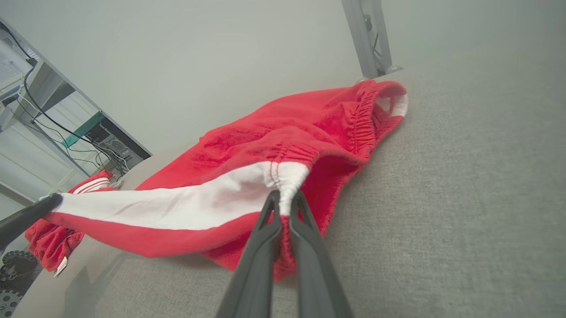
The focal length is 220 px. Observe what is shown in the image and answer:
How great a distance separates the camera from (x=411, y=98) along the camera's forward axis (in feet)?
0.698

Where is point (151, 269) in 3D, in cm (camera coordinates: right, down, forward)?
(-13.3, 9.5, 21.8)

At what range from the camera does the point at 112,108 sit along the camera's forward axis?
0.884m

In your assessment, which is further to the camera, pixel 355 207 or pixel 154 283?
pixel 154 283

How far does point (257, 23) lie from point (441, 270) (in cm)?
61.3

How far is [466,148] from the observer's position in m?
0.145

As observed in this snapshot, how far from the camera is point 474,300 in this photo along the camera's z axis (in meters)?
0.093

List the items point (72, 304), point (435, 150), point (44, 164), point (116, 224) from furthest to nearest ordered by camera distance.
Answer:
point (44, 164), point (72, 304), point (116, 224), point (435, 150)

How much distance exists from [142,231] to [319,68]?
552 mm

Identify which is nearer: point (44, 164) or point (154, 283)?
point (154, 283)

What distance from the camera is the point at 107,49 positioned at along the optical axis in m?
0.682

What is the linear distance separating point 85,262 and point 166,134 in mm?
706

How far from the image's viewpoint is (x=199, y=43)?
1.974ft

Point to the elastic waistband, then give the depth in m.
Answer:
(362,119), 0.175 m

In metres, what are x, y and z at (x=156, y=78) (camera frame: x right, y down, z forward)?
(-0.422, -0.327, 0.722)

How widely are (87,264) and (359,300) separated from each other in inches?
14.92

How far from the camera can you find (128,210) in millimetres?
190

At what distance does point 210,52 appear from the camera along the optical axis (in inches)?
24.10
